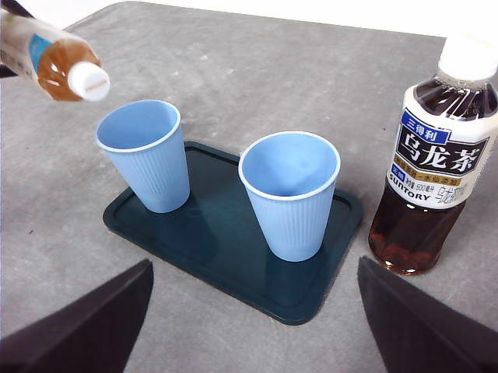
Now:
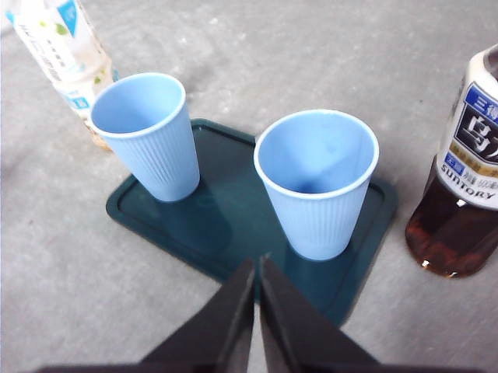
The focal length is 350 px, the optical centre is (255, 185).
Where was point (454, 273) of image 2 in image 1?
[410, 271]
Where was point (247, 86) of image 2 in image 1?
[234, 114]
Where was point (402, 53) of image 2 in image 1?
[369, 88]
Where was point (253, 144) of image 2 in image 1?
[237, 162]
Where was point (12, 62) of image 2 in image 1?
[14, 89]
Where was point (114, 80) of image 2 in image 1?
[116, 105]
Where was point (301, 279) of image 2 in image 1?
[279, 278]
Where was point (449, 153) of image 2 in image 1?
[393, 164]
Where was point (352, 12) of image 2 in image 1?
[326, 53]
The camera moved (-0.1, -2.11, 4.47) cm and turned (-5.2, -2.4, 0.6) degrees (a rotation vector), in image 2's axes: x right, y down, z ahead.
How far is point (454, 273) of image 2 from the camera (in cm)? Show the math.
Match in image 1: (410, 271)
Lens distortion: small
Corrected for the turn = (410, 271) rotated by (5.2, 2.4, -0.6) degrees = (426, 238)
Shift in y = 238 − 273 = -35 px
Pixels from centre = 238 − 185 = 53 px
Depth = (focal length × move down − pixels from centre × move ahead) / shift = (350 × (-2.11) − 53 × 4.47) / (-35) = (-738.5 − 236.91) / (-35) = -975.41 / (-35) = 27.9 cm
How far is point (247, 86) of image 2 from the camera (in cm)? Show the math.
Match in image 1: (234, 114)
Lens distortion: small
Corrected for the turn = (234, 114) rotated by (5.2, 2.4, -0.6) degrees = (247, 81)
Shift in y = 81 − 86 = -5 px, too small to triangulate
Depth ≈ 46.8 cm
